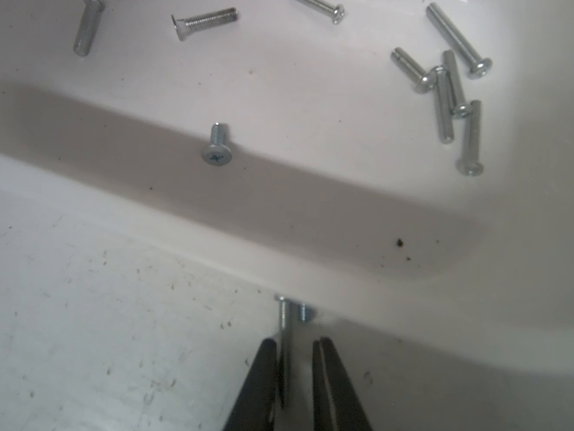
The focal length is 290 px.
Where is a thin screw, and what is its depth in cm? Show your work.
Position in the image: (217, 156)
Edges: (212, 164), (226, 133)
Span in pixels = √((226 - 212)² + (164 - 133)²) = 34 px
Real span ≈ 1.4 cm
Distance from the camera = focal length · real span / span in pixels = 290 · 1.4 / 34 = 11.9 cm
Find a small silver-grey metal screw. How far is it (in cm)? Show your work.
Position in the image: (481, 63)
Edges: (426, 11), (485, 73)
Span in pixels = √((485 - 426)² + (73 - 11)²) = 86 px
Real span ≈ 4.2 cm
Distance from the camera = focal length · real span / span in pixels = 290 · 4.2 / 86 = 14.2 cm
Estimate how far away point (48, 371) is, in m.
0.101
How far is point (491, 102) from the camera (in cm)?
12.8
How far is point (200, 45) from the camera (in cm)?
14.6
